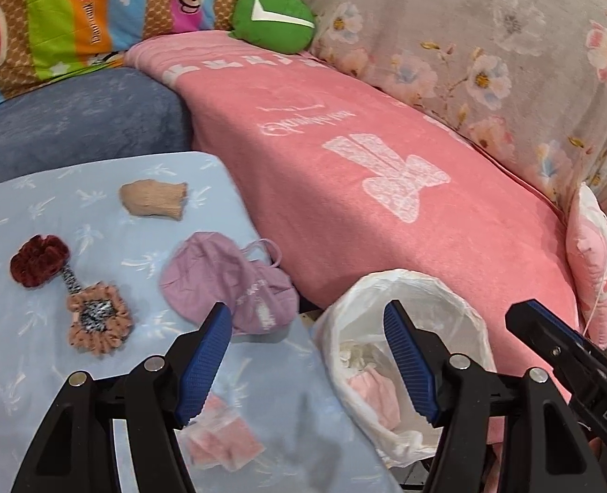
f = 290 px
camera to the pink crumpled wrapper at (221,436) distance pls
about 8.3 inches
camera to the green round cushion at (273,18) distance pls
about 34.0 inches
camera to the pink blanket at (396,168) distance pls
about 20.9 inches
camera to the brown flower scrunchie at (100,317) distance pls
about 8.8 inches
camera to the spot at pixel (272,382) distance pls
about 10.2 inches
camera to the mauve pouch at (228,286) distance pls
about 10.8 inches
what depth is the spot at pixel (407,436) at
about 9.4 inches
